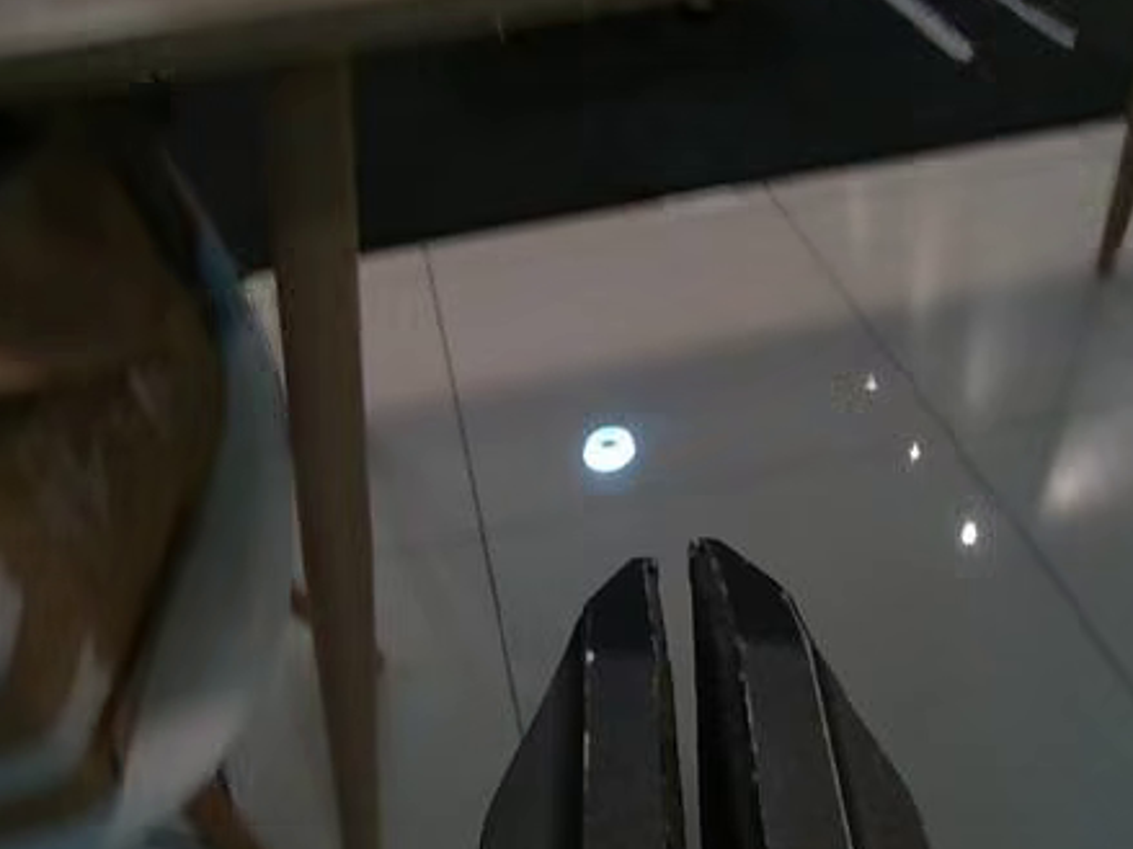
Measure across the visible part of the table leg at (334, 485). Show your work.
Actual size ≈ 4.3 cm
Edge pixels: (298, 487), (368, 484)
Size in the image = sqrt((368 - 298)^2 + (487 - 484)^2) = 70 px
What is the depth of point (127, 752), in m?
0.494
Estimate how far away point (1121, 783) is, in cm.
94.1
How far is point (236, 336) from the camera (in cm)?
69.4
